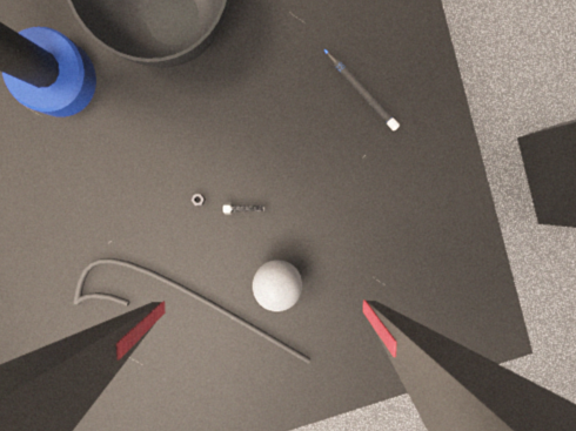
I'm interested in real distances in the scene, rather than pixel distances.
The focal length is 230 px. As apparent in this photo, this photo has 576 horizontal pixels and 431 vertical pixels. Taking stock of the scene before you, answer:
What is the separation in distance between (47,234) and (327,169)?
0.357m

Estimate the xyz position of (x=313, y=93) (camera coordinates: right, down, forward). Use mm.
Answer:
(31, -146, 283)

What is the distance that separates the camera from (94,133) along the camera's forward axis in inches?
11.18

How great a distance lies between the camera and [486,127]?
1180 mm

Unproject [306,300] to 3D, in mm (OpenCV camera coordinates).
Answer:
(24, 109, 301)

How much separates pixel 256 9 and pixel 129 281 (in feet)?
1.191

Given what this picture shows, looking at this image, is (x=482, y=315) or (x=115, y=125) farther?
(x=482, y=315)

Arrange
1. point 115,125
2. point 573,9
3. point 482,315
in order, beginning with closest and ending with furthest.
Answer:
point 115,125 < point 482,315 < point 573,9

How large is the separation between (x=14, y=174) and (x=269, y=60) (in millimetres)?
339

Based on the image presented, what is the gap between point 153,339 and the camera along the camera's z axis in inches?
11.91

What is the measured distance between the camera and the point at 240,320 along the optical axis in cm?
29.6

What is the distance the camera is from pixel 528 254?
1.227 meters

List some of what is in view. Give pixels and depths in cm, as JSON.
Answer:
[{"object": "nut", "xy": [194, 200], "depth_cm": 28.5}, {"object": "pen", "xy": [363, 92], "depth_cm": 27.5}, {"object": "bowl", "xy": [152, 24], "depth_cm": 27.2}, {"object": "bolt", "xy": [241, 208], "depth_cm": 28.2}, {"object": "ball", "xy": [276, 285], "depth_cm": 24.2}]

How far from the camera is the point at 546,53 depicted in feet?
3.799

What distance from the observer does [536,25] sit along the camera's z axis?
1.148m

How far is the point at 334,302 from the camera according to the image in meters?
0.301

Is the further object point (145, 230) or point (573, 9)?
point (573, 9)

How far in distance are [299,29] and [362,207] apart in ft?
0.731
